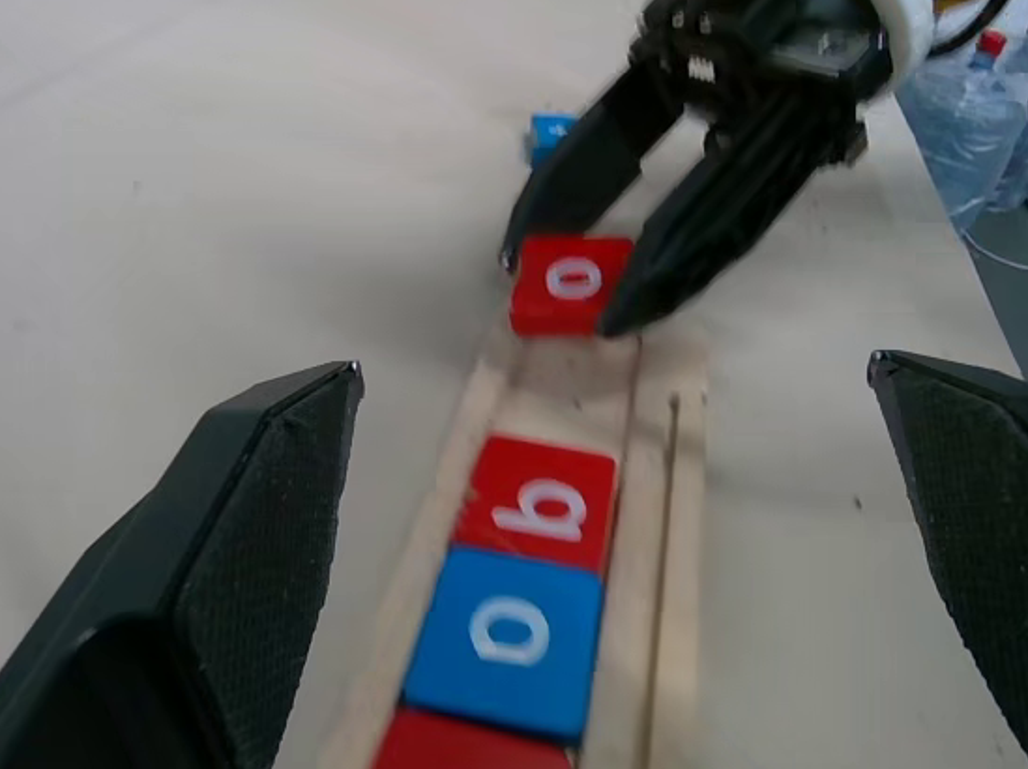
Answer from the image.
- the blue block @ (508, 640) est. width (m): 0.03
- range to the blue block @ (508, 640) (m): 0.13
